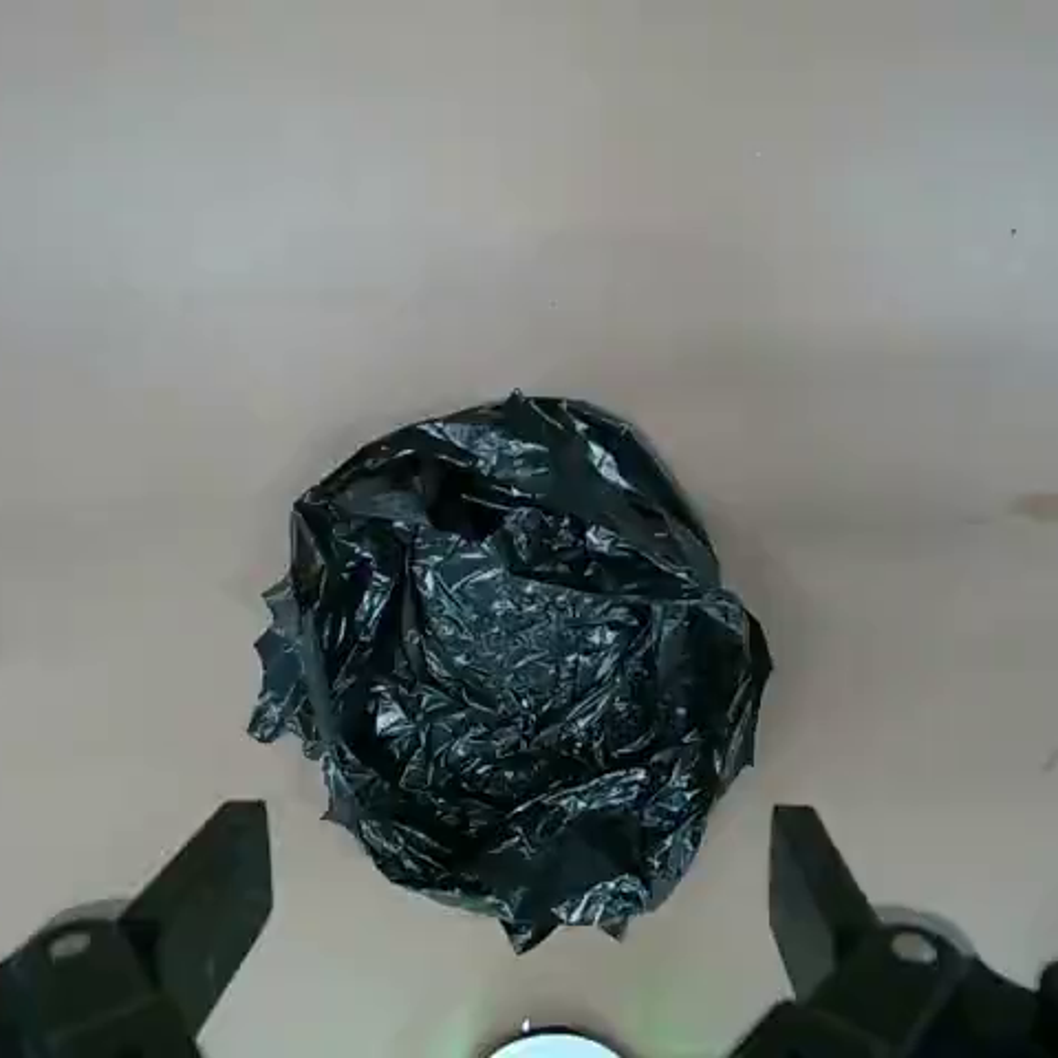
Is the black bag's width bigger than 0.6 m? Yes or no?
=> No
